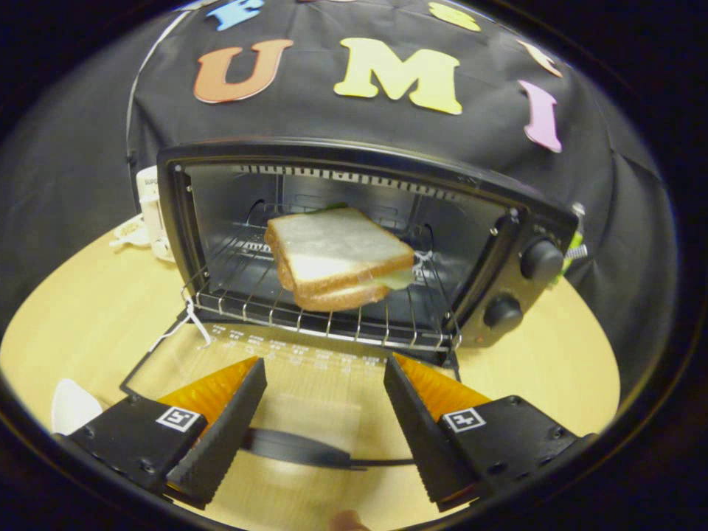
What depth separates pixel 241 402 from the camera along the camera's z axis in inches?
3.50

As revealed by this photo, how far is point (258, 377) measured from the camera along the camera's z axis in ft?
0.394

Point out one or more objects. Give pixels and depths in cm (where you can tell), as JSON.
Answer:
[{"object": "black toaster oven", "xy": [517, 243], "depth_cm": 13.6}, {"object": "table", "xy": [71, 324]}, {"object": "wire rack", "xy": [321, 319]}]

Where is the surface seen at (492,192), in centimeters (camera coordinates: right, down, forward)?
(8.3, -5.0, 12.0)

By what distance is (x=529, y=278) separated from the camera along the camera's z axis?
0.143 meters

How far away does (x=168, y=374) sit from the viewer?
14.7 centimetres

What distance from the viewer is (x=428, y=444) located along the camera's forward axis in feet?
0.208

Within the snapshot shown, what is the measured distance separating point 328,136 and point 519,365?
0.632 metres

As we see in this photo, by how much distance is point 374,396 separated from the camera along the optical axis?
17.8 centimetres

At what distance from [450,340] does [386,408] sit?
8.8cm

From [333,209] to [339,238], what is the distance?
0.062 meters

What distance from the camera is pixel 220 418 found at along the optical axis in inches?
2.66

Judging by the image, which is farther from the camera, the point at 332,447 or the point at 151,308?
the point at 151,308

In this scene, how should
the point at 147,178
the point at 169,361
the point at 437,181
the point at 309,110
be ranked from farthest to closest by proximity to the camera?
1. the point at 309,110
2. the point at 147,178
3. the point at 169,361
4. the point at 437,181

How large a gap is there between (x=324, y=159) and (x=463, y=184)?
0.079 metres

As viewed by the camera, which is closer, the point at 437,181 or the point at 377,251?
the point at 437,181

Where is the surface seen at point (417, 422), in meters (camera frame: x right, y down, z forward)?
(0.030, 0.076, 0.080)

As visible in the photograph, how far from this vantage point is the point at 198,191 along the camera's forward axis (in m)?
0.160
